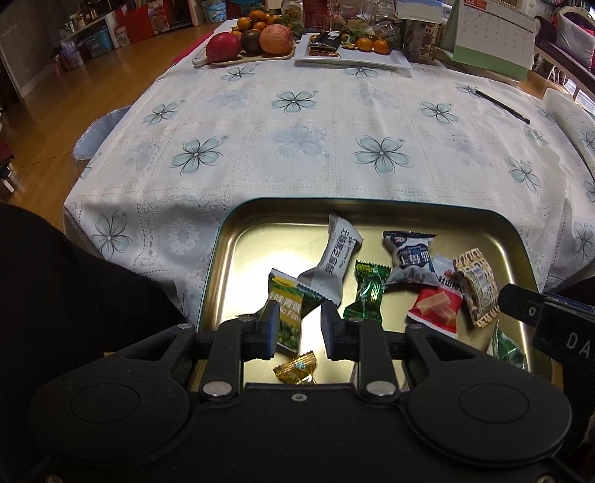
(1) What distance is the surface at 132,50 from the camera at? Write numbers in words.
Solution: one thousand seven hundred ninety-nine millimetres
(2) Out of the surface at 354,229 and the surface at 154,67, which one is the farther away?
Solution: the surface at 154,67
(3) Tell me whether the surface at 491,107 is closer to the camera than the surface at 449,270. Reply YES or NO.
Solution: NO
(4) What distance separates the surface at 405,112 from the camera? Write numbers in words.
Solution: four hundred one millimetres
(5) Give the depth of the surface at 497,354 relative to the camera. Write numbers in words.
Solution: one hundred seventy-six millimetres
